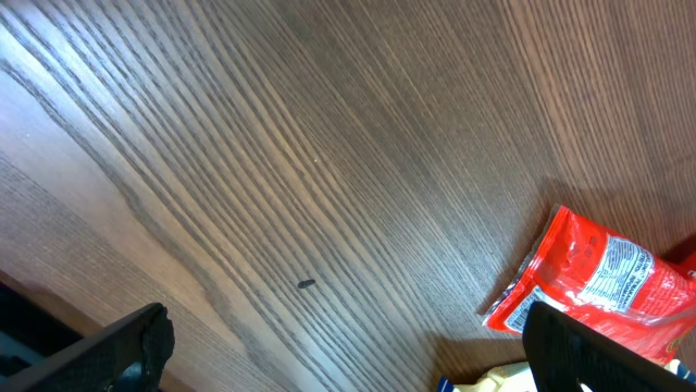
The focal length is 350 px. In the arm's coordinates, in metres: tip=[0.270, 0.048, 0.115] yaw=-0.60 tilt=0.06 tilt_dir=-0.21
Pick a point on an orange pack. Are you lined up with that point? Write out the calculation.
Orange pack: pixel (588, 272)
Where the gripper would land: (336, 162)
Error right in the picture ≈ 0.171 m
Error up in the picture ≈ -0.075 m
Picture right, in the arm's axes = (cos(yaw), sin(yaw)) = (cos(-0.60), sin(-0.60)) = (0.825, -0.565)
Picture up, in the arm's axes = (-sin(yaw), cos(yaw)) = (0.565, 0.825)
Move = error right × picture right + error up × picture up = 0.171 × (0.825, -0.565) + (-0.075) × (0.565, 0.825) = (0.099, -0.158) m
Target = tip + move = (0.270, 0.048) + (0.099, -0.158) = (0.369, -0.110) m
Distance to move = √(0.099² + (-0.158)²) = 0.186 m
Lined up (within 0.02 m)? 0.186 ≥ 0.02, so no
